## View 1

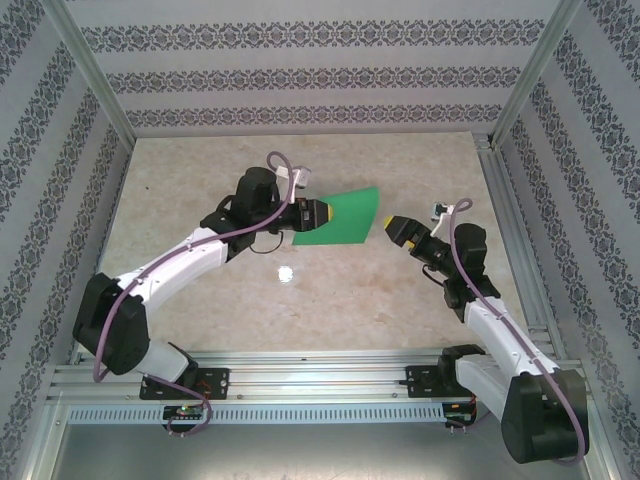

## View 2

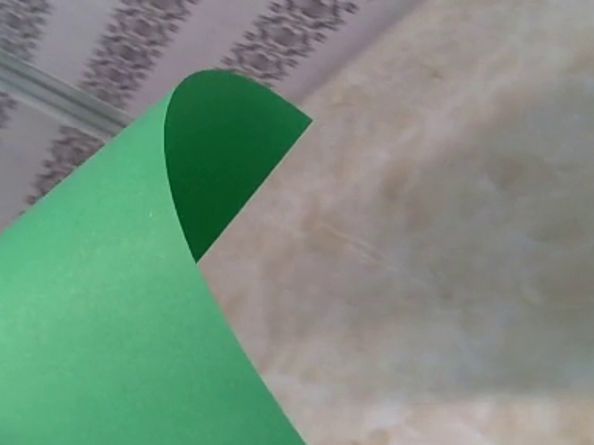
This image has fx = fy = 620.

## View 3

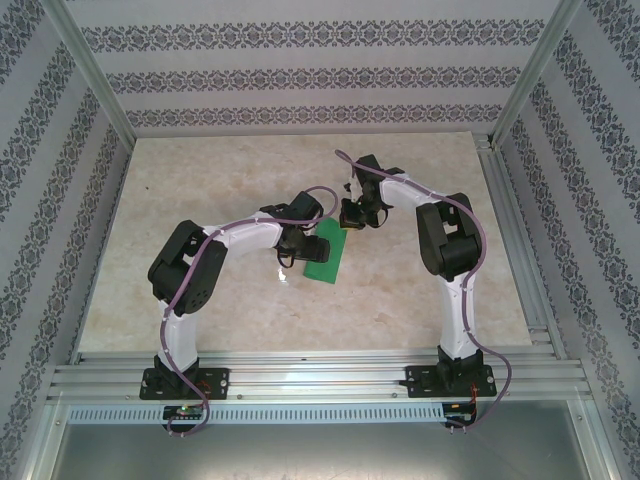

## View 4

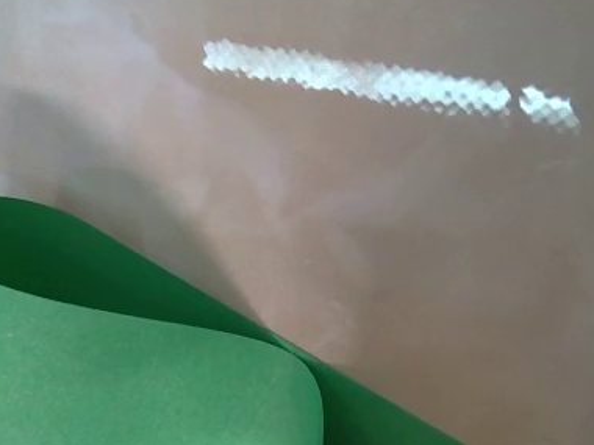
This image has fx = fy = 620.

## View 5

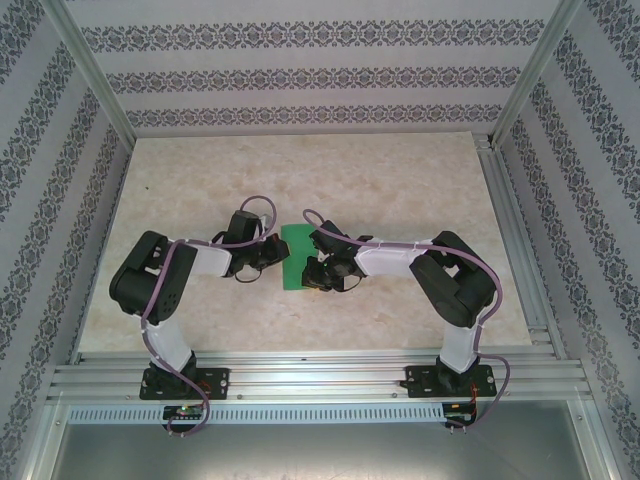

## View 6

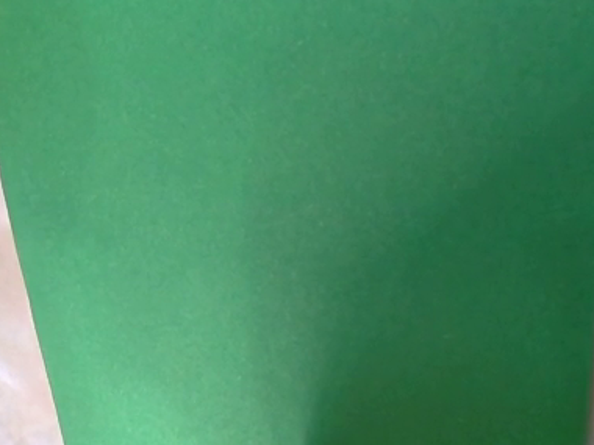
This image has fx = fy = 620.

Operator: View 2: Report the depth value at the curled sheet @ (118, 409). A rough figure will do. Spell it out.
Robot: Thirteen centimetres
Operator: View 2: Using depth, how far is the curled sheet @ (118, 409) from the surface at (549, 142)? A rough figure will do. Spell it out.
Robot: Thirty-one centimetres
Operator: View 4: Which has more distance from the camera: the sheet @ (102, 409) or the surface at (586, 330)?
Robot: The sheet @ (102, 409)
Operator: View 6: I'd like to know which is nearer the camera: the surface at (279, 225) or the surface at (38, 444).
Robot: The surface at (279, 225)
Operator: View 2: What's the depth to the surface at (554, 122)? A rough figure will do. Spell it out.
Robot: Thirty-seven centimetres
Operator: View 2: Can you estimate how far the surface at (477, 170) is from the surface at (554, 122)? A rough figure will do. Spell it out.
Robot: Six centimetres
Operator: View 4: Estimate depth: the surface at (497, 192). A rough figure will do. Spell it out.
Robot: Seven centimetres
